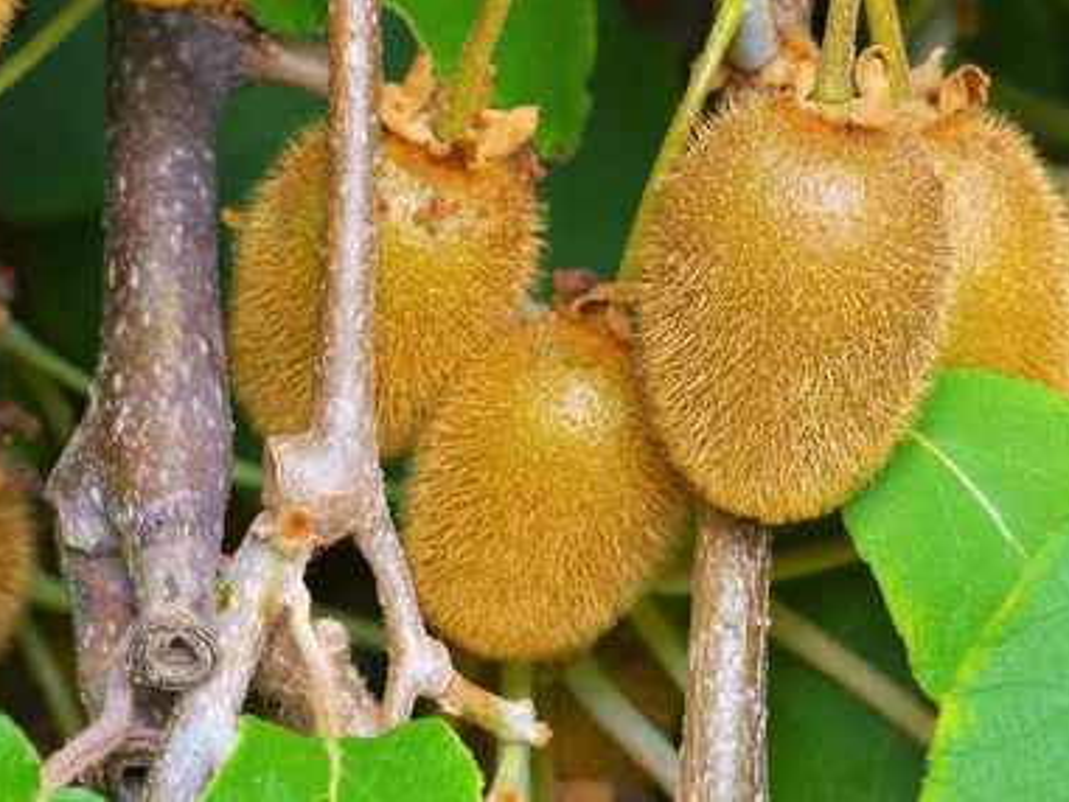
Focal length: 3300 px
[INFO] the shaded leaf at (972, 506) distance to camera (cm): 51.7
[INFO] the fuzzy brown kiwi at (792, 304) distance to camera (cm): 47.8
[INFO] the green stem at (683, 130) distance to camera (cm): 50.1
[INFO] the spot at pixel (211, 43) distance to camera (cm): 56.2
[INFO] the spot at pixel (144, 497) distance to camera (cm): 51.2
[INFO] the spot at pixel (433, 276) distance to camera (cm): 49.9
